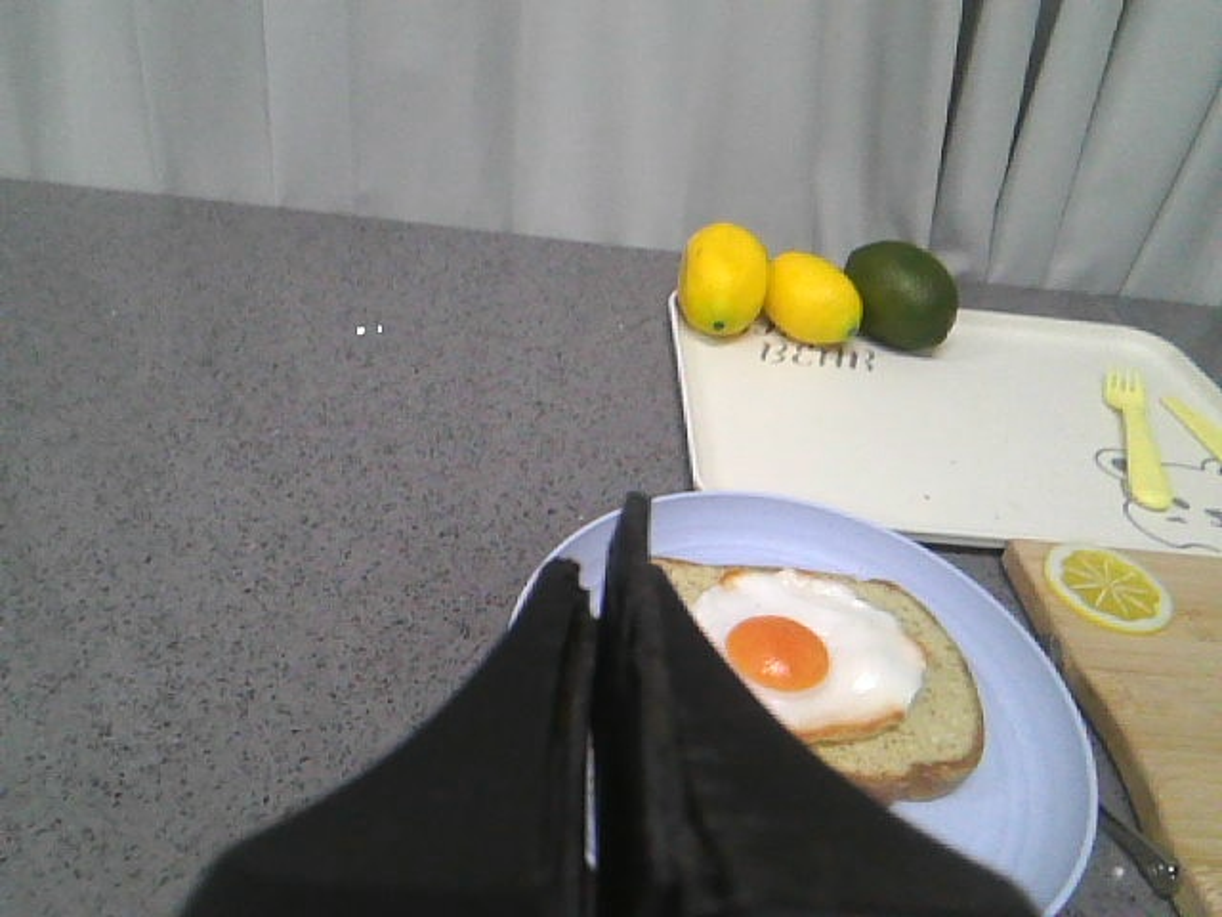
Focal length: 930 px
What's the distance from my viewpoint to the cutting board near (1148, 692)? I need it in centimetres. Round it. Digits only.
40
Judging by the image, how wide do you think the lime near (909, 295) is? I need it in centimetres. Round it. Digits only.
6
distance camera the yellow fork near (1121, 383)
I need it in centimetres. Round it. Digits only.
65
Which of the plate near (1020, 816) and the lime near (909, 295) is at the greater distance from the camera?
lime
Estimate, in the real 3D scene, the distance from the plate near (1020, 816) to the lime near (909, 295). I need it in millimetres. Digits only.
364
